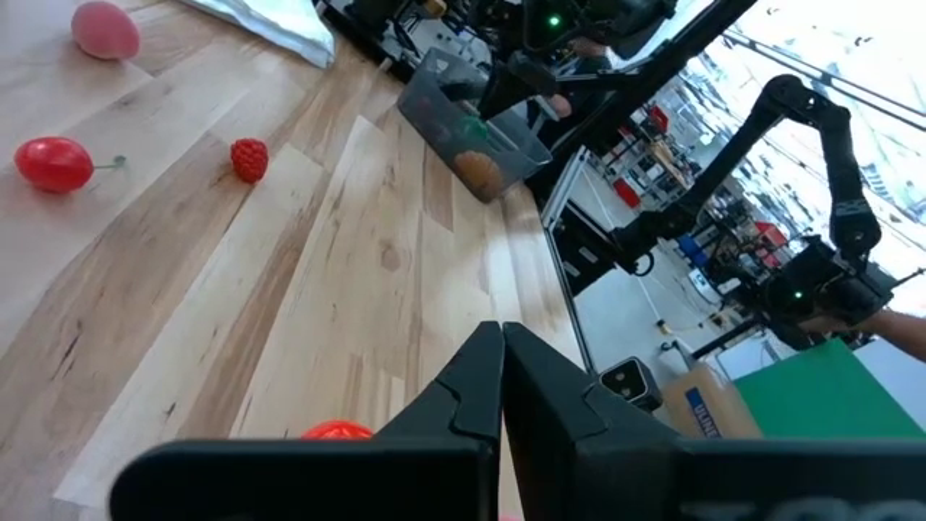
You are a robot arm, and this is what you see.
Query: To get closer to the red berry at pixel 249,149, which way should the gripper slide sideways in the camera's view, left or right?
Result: left
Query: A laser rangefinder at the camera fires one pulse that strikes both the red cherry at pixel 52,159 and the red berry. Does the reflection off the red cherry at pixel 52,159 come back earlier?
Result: yes
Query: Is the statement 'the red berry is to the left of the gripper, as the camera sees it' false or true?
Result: true
